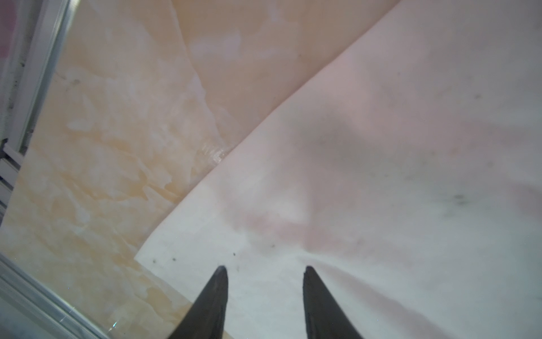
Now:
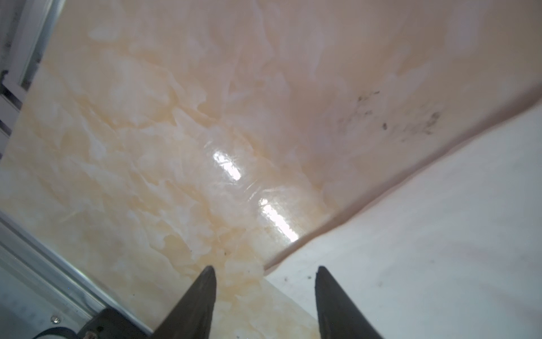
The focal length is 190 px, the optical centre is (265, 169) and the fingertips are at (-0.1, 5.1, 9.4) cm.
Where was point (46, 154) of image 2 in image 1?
[40, 216]
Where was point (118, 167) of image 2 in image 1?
[101, 230]
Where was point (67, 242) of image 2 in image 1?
[64, 286]
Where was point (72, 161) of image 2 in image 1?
[62, 223]
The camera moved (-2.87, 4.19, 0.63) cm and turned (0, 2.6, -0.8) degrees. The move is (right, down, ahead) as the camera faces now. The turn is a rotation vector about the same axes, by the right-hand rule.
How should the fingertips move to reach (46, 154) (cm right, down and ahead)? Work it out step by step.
In image 1: (40, 216)
Lens distortion: small
With the camera's turn undone = (40, 216) rotated by (0, -2.6, 0.8) degrees = (17, 215)
Shift in y = 215 − 154 = 61 px
Pixels from centre = 215 − 169 = 46 px
Depth = (focal length × move down − pixels from centre × move ahead) ÷ shift = (190 × 4.19 − 46 × 0.63) ÷ 61 = (796.1 − 28.98) ÷ 61 = 767.12 ÷ 61 = 12.6 cm
Right of the camera = (x − centre x) × depth ÷ focal length = (46 − 265) × 12.6 ÷ 190 = -14.5 cm
Down from the camera = (y − centre y) × depth ÷ focal length = (154 − 169) × 12.6 ÷ 190 = -1.0 cm
Offset = (right, down, depth) − fingertips = (-14.5, -1.0, 12.6) − (-0.1, 5.1, 9.4) = (-14.4, -6.1, 3.2) cm
Is that point where the fingertips would close? no
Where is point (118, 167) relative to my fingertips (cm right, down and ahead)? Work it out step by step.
In image 1: (101, 230)
Lens distortion: small
With the camera's turn undone = (101, 230) rotated by (0, -2.6, 0.8) degrees = (84, 230)
Shift in y = 230 − 167 = 63 px
Pixels from centre = 230 − 169 = 61 px
Depth = (focal length × move down − pixels from centre × move ahead) ÷ shift = (190 × 4.19 − 61 × 0.63) ÷ 63 = (796.1 − 38.43) ÷ 63 = 757.67 ÷ 63 = 12.0 cm
Right of the camera = (x − centre x) × depth ÷ focal length = (118 − 265) × 12.0 ÷ 190 = -9.3 cm
Down from the camera = (y − centre y) × depth ÷ focal length = (167 − 169) × 12.0 ÷ 190 = -0.1 cm
Offset = (right, down, depth) − fingertips = (-9.3, -0.1, 12.0) − (-0.1, 5.1, 9.4) = (-9.2, -5.2, 2.6) cm
Is that point where the fingertips would close? no
